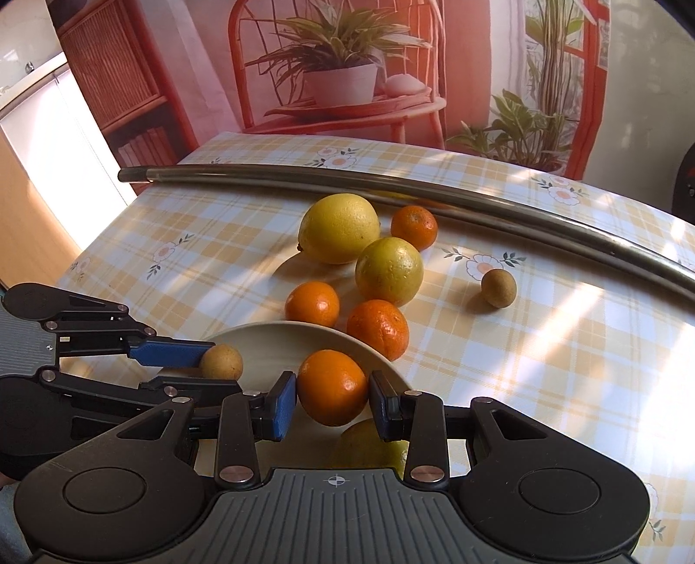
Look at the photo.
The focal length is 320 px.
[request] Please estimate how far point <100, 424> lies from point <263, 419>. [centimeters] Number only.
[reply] 7.4
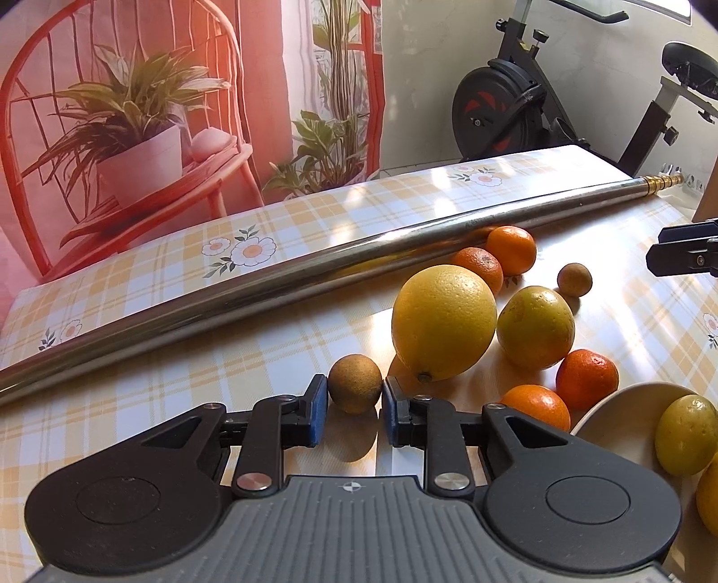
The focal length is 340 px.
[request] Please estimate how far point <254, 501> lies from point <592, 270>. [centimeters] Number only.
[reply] 29.4
